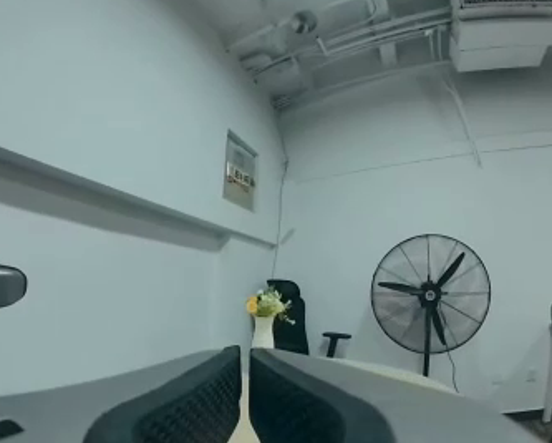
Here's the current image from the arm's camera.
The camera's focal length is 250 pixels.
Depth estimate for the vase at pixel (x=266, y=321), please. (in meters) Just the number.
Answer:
0.95
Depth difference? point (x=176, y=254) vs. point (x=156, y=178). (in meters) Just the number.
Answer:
0.27
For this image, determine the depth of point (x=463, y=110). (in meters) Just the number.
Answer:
2.01
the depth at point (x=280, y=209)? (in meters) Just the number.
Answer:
2.57
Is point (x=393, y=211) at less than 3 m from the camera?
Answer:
yes
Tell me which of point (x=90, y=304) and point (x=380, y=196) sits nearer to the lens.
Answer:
point (x=90, y=304)
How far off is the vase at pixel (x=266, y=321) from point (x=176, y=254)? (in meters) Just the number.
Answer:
0.81
